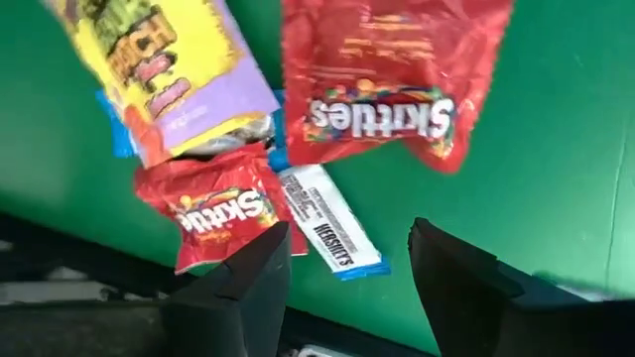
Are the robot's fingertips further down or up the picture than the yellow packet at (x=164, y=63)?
down
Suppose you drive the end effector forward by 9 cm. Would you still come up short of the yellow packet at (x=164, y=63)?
no
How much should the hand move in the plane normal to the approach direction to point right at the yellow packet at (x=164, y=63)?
7.4 cm left and 5.4 cm up
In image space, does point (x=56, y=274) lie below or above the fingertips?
below
